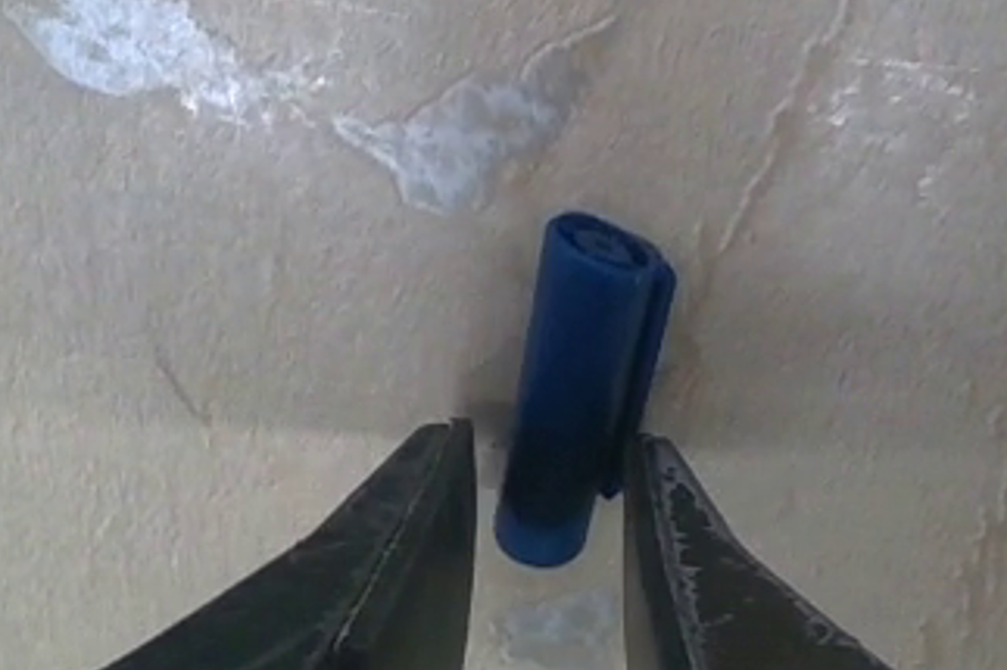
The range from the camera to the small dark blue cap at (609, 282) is 0.14 m.
